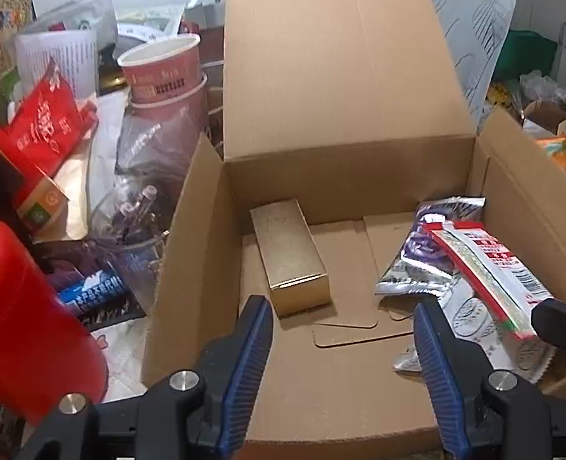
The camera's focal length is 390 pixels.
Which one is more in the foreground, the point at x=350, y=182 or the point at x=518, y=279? the point at x=518, y=279
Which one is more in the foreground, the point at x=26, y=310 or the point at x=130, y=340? the point at x=26, y=310
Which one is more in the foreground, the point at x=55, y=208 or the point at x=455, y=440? the point at x=455, y=440
